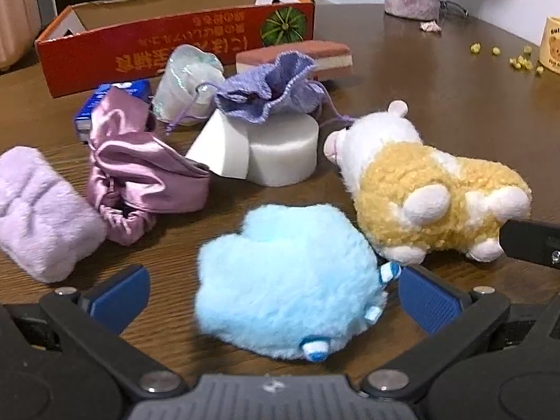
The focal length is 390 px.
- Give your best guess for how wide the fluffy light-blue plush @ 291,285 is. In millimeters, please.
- 84 millimeters.
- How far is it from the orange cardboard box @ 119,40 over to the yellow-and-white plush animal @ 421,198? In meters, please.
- 0.355 meters.
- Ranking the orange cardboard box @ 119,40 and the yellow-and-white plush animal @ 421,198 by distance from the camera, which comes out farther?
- The orange cardboard box.
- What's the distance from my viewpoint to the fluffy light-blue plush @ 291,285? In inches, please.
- 6.1 inches.
